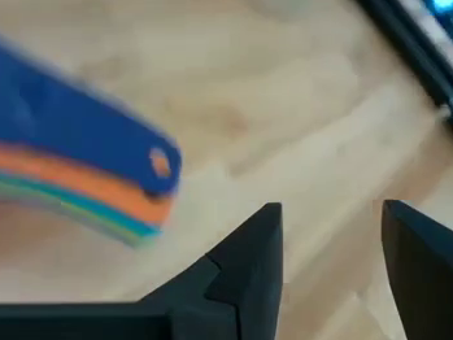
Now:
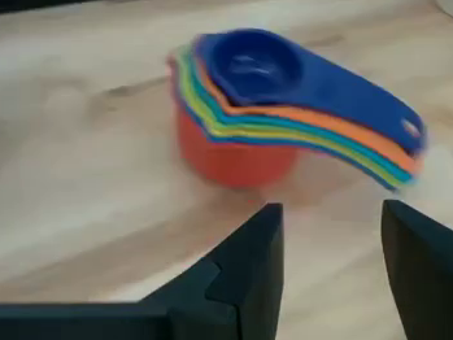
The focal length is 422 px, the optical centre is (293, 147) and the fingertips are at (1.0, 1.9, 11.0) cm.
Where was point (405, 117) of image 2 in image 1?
[155, 145]
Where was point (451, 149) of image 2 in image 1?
[224, 163]
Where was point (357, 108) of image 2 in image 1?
[76, 137]
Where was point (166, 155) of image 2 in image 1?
out of view
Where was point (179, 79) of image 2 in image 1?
out of view
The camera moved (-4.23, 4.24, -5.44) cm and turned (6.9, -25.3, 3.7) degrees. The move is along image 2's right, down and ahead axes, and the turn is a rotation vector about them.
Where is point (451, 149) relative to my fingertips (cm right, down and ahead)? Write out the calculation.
Match in image 1: (224, 163)
Lens distortion: small
With the camera's turn undone = (224, 163) rotated by (-6.9, 25.3, -3.7) degrees = (418, 215)
Disparity in y = 215 - 149 = 66 px
Pixels from centre = 215 - 147 = 68 px
Depth = (focal length * move down - pixels from centre * move ahead) / disparity = (422 * 4.24 - 68 * (-5.44)) / 66 = (1789.28 - (-369.92)) / 66 = 2159.2 / 66 = 32.7 cm
Right of the camera = (x - centre x) * depth / focal length = (451 - 293) * 32.7 / 422 = 12.2 cm
Down from the camera = (y - centre y) * depth / focal length = (149 - 147) * 32.7 / 422 = 0.2 cm
Offset = (right, down, depth) - fingertips = (12.2, 0.2, 32.7) - (1.0, 1.9, 11.0) = (11.2, -1.7, 21.7) cm
Between the fingers? no
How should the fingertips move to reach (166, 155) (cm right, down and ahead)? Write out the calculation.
Match in image 1: out of view, so can't triangulate
Depth by eye ≈ 26.8 cm
Right of the camera = (x - centre x) * depth / focal length = (166 - 293) * 26.8 / 422 = -8.1 cm
Down from the camera = (y - centre y) * depth / focal length = (155 - 147) * 26.8 / 422 = 0.5 cm
Offset = (right, down, depth) - fingertips = (-8.1, 0.5, 26.8) - (1.0, 1.9, 11.0) = (-9.1, -1.4, 15.8) cm
Between the fingers? no
